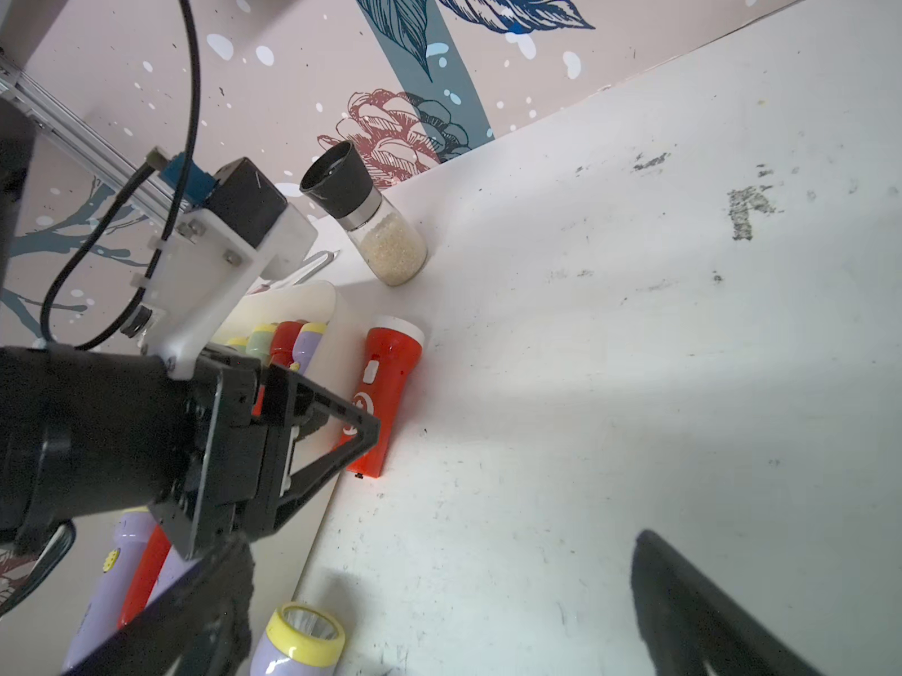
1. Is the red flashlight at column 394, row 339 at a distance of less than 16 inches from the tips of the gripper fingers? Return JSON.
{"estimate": true}
